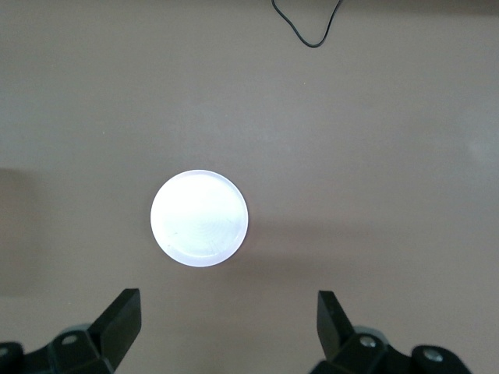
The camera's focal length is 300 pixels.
<question>Width of the white plate seen at [198, 210] please.</question>
<answer>About 18.5 centimeters.</answer>
<question>Give me the range from the camera to the white plate seen at [198, 210].</question>
<answer>About 57.8 centimeters.</answer>
